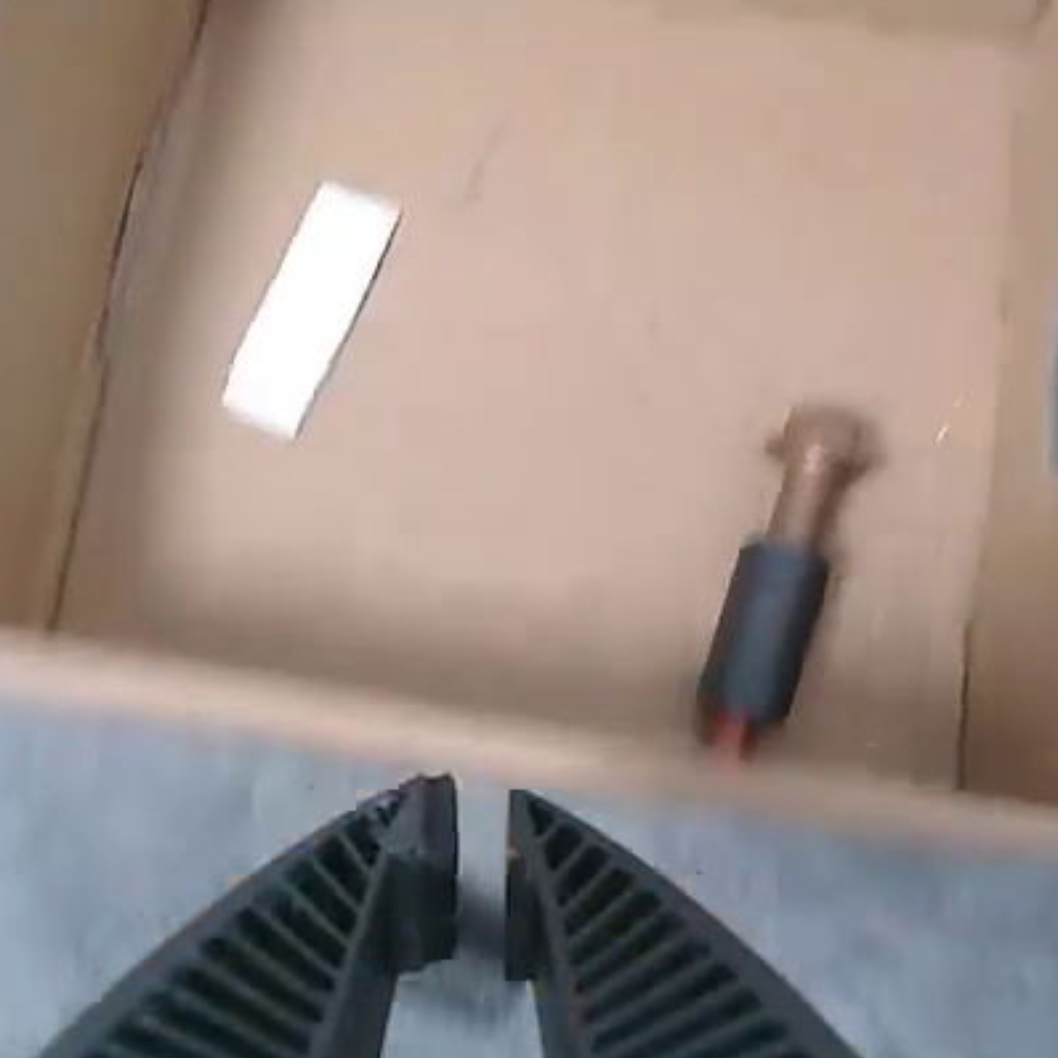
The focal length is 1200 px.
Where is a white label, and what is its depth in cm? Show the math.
Pixel: (315, 309)
Endpoints: (251, 427), (364, 196)
Span in the image = √((364 - 251)² + (427 - 196)²) = 257 px
Actual span ≈ 5.6 cm
Depth = focal length × actual span / span in the image = 1200 × 5.6 / 257 = 26.1 cm
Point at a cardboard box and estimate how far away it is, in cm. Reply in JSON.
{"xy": [341, 679], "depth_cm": 23.7}
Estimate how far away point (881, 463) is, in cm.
24.7
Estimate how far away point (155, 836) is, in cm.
23.3
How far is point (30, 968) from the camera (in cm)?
22.8
